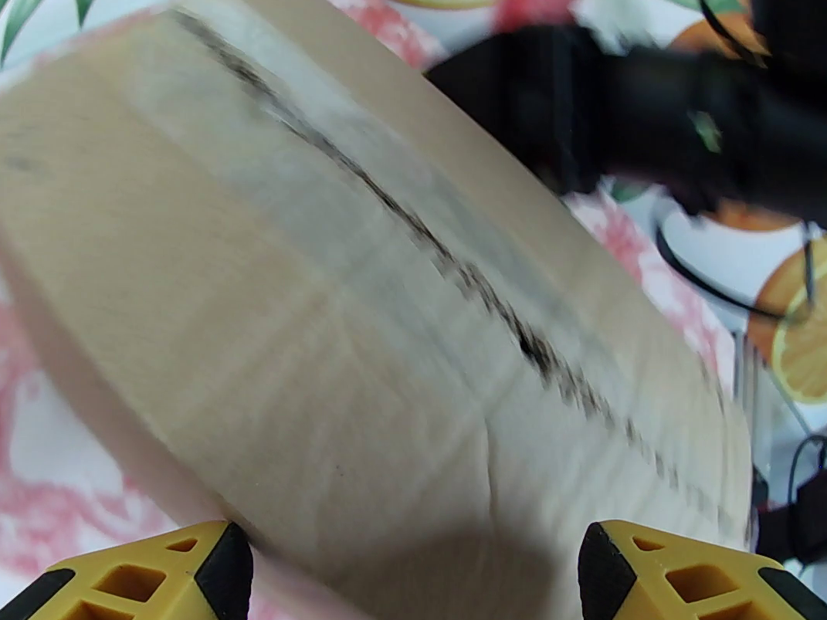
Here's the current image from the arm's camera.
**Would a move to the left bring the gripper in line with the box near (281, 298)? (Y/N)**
Y

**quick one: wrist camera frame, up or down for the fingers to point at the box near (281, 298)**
It has to go up to point at the box near (281, 298).

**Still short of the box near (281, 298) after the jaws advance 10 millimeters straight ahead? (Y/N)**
Y

